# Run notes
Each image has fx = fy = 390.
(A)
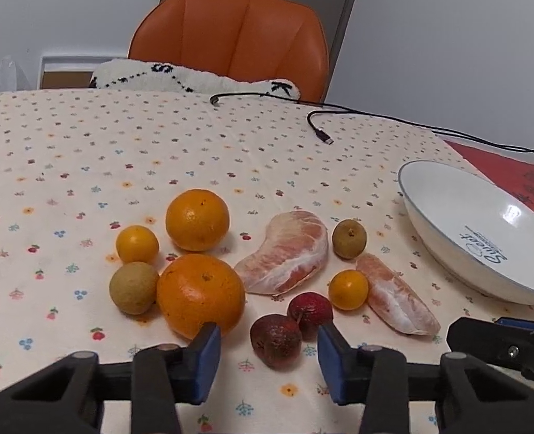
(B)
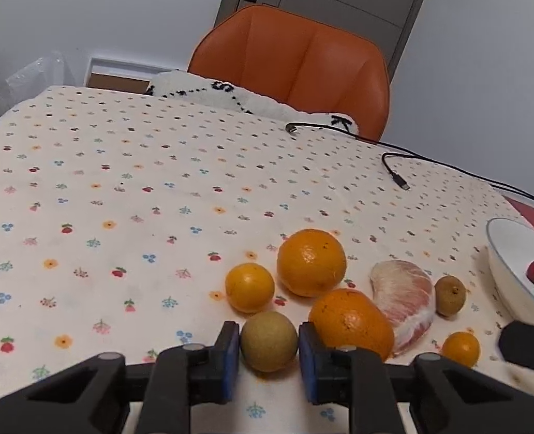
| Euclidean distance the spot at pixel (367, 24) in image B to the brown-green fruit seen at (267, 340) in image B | 178 centimeters |
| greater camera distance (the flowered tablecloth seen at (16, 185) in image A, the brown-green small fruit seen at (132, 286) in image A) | The flowered tablecloth |
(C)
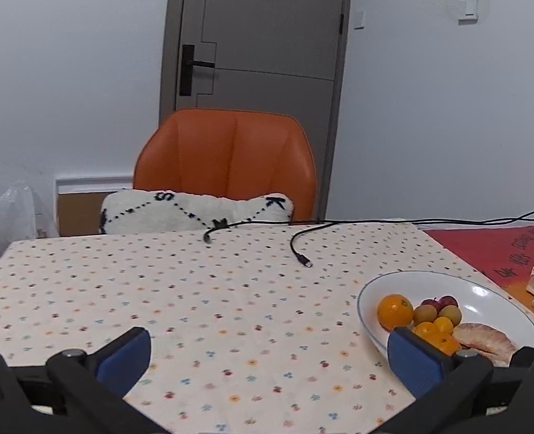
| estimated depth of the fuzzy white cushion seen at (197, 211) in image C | 92 centimeters |
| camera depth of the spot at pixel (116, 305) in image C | 39 centimeters |
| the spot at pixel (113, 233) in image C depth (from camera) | 86 centimeters |
